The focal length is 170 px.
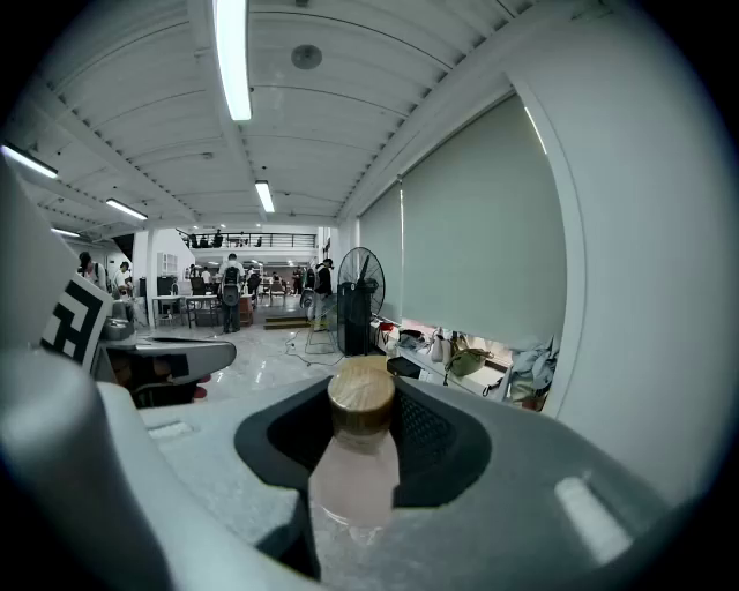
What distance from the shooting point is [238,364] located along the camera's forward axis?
76.50 inches

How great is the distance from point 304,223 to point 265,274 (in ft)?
6.333

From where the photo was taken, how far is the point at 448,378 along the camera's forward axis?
1.296 meters

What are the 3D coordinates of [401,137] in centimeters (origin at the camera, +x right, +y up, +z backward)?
(40.1, 181.3, -161.1)

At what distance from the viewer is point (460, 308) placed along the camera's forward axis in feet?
4.825

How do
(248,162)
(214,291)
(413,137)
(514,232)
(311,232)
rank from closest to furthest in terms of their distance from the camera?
(514,232), (413,137), (248,162), (214,291), (311,232)

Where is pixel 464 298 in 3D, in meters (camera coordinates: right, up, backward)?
(0.866, -0.041, -1.425)

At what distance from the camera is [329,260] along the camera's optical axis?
3.617 meters

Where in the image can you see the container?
[352, 474]

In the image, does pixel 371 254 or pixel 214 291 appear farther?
pixel 214 291

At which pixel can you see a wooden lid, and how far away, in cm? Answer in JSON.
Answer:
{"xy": [361, 405], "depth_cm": 7.9}

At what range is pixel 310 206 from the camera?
360.1cm

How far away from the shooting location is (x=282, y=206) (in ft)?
11.160

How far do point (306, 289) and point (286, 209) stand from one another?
193.9 centimetres

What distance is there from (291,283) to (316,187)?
9.815 feet

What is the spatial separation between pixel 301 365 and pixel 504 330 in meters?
2.229

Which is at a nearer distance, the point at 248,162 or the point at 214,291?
the point at 248,162

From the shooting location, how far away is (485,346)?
145.5cm

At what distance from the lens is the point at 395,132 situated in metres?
1.634
